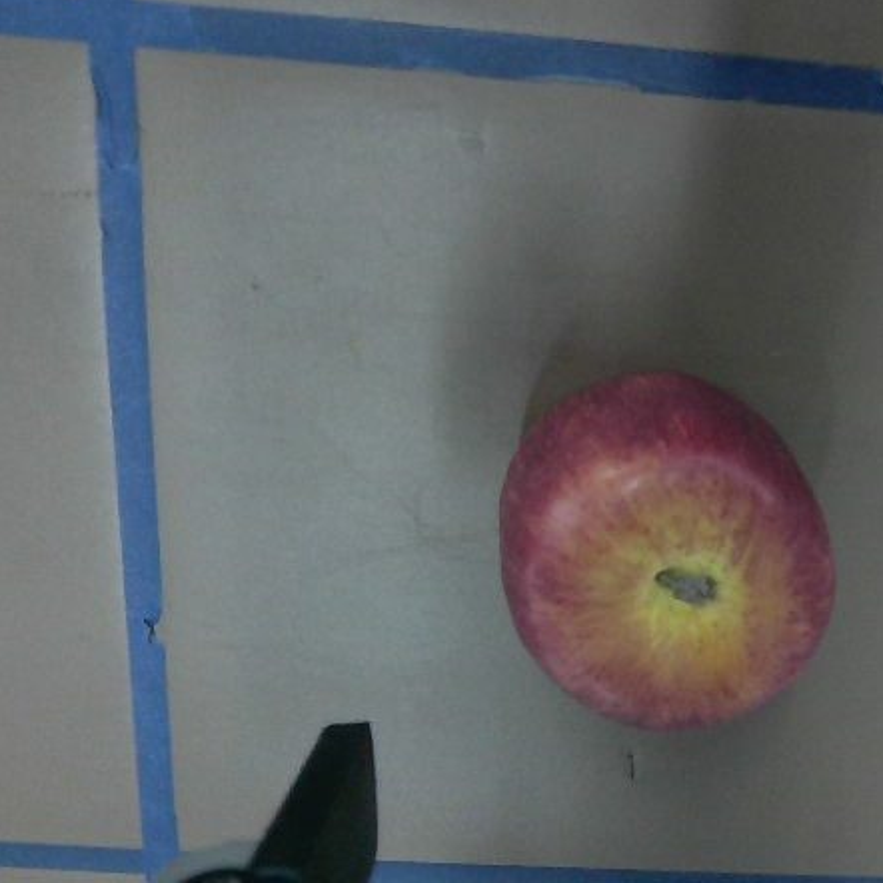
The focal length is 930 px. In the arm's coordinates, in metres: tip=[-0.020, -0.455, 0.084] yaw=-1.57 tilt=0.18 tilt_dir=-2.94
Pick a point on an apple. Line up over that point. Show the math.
Apple: pixel (668, 574)
Where the gripper would land: (635, 649)
Error right in the picture ≈ 0.007 m
Error up in the picture ≈ 0.015 m
Picture right, in the arm's axes = (cos(yaw), sin(yaw)) = (cos(-1.57), sin(-1.57)) = (0.001, -1.000)
Picture up, in the arm's axes = (-sin(yaw), cos(yaw)) = (1.000, 0.001)
Move = error right · picture right + error up · picture up = 0.007 · (0.001, -1.000) + 0.015 · (1.000, 0.001) = (0.015, -0.007) m
Goal = tip + move = (-0.020, -0.455) + (0.015, -0.007) = (-0.005, -0.462) m
Distance to move = √(0.015² + (-0.007)²) = 0.017 m
Already lined up (within 0.02 m)? 0.017 < 0.02, so yes
